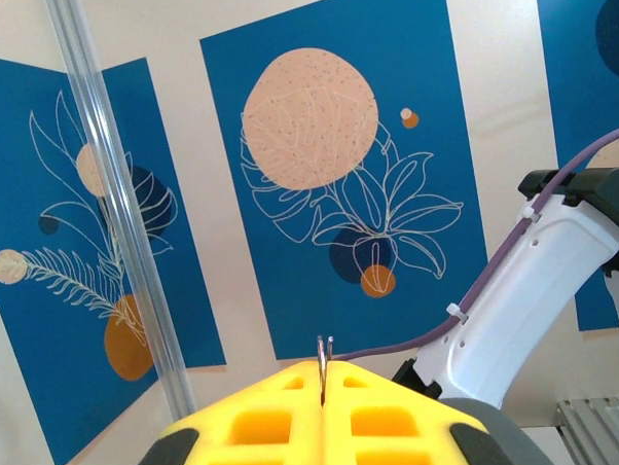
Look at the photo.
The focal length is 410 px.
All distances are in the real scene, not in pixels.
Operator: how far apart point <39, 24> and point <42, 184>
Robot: 0.293 meters
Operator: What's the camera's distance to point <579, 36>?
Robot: 0.579 meters
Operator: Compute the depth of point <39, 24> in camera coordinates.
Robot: 0.710 meters
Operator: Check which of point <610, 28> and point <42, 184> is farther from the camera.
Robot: point <42, 184>
